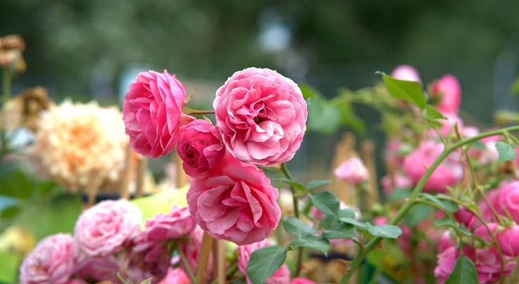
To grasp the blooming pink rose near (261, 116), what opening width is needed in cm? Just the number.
6.6
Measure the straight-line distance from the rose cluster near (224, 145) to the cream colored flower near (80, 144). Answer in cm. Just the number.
43.9
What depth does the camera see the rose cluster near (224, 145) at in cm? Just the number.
65.4
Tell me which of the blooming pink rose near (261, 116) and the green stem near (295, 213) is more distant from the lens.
green stem
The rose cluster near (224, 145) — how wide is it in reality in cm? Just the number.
13.0
